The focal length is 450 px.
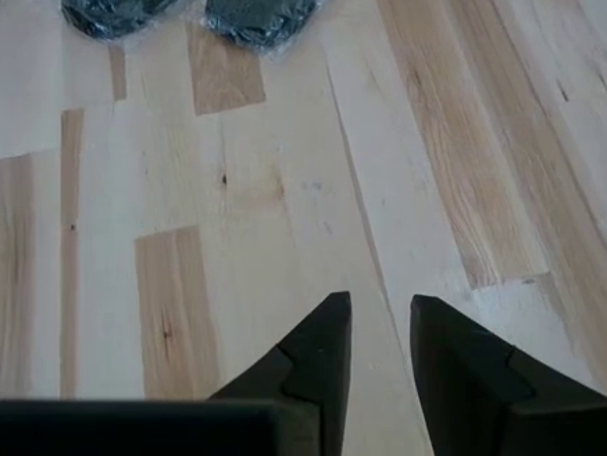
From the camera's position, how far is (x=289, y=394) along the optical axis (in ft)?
0.20

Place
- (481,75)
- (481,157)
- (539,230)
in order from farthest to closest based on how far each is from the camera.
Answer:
(481,75), (481,157), (539,230)

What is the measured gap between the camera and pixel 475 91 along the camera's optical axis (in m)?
0.28

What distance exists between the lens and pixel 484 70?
0.923ft

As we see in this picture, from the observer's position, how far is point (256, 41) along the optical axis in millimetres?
306

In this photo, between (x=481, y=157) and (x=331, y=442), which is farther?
(x=481, y=157)

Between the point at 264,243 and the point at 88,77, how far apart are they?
0.18m

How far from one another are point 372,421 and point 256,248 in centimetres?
11.0

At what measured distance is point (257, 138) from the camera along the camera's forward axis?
0.28 m

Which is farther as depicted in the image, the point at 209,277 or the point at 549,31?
the point at 549,31

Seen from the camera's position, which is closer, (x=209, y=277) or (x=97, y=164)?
(x=209, y=277)

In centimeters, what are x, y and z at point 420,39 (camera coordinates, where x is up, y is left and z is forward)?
(12.6, -7.8, 29.6)

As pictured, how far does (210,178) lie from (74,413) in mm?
248

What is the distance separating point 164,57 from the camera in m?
0.32

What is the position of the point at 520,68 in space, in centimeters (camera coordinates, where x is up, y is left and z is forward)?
(10.2, -13.9, 27.8)

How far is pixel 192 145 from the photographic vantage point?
0.29 metres

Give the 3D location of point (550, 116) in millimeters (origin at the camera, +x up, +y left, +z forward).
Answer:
(68, -151, 264)

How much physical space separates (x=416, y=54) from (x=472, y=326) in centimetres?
25.1

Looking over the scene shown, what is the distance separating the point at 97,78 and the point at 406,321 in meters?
0.26

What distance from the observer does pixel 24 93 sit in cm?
31.9

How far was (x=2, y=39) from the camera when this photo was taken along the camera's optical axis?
33.9 cm

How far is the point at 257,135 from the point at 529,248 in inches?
6.81

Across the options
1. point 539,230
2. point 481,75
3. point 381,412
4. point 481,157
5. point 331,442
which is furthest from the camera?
point 481,75
